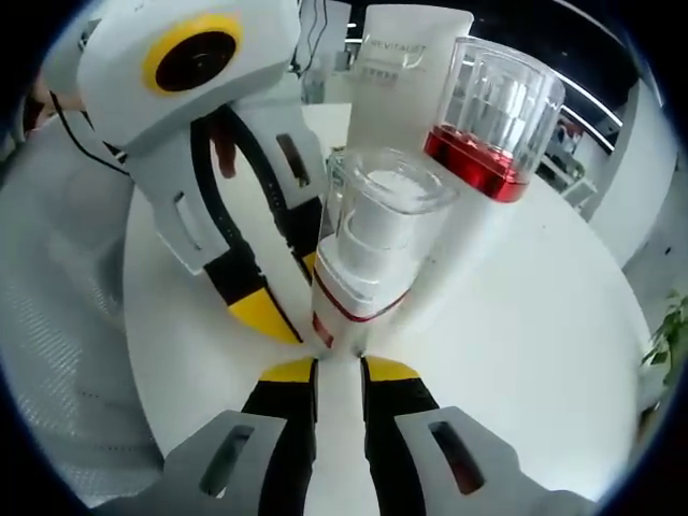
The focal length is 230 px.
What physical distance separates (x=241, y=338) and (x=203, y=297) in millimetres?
47

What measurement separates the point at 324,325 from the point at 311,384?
2.5 cm

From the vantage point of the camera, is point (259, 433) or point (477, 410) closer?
point (259, 433)

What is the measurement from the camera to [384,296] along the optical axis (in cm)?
7.2

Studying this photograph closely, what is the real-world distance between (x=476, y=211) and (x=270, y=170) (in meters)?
0.08

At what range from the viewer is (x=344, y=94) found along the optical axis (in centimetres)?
282.8

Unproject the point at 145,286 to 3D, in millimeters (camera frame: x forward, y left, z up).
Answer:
(144, 168, -23)

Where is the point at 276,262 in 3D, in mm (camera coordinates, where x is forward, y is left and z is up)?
(181, 51, -3)

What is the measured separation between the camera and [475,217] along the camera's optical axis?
0.206 feet

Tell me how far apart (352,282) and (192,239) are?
0.07m

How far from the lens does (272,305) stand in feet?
0.34

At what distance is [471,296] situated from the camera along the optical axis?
0.596 feet

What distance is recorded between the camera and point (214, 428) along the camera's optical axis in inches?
1.79

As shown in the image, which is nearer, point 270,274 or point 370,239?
point 370,239

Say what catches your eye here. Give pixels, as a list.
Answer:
- white bench (538, 323)

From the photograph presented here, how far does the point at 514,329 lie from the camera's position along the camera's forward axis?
0.530ft

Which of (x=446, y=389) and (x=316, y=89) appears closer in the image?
(x=446, y=389)

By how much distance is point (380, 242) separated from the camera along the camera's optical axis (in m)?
0.06
